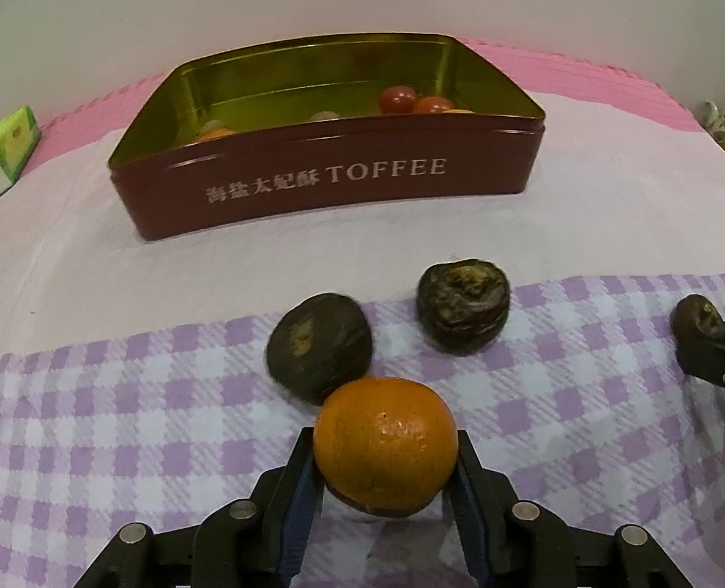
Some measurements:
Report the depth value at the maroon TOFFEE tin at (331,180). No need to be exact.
0.18 m
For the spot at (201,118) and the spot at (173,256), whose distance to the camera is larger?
the spot at (201,118)
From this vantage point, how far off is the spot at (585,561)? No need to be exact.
0.05 m
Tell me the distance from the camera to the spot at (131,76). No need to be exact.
0.37 m
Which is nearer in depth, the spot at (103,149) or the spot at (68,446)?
the spot at (68,446)
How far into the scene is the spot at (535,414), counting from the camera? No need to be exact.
0.13 m
